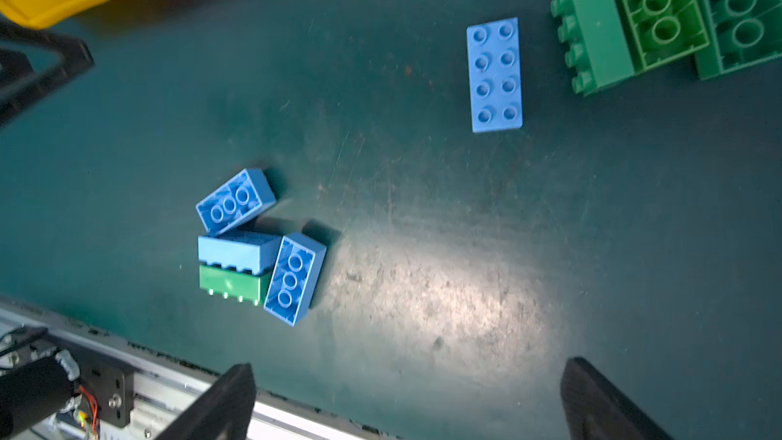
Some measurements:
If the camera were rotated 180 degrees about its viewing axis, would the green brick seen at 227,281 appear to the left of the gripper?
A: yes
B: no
B
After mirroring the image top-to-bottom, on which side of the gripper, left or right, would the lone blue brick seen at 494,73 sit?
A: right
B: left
A
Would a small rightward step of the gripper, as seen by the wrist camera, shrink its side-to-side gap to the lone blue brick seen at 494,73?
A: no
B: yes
B
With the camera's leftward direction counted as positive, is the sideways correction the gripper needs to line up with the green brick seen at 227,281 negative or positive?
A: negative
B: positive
B
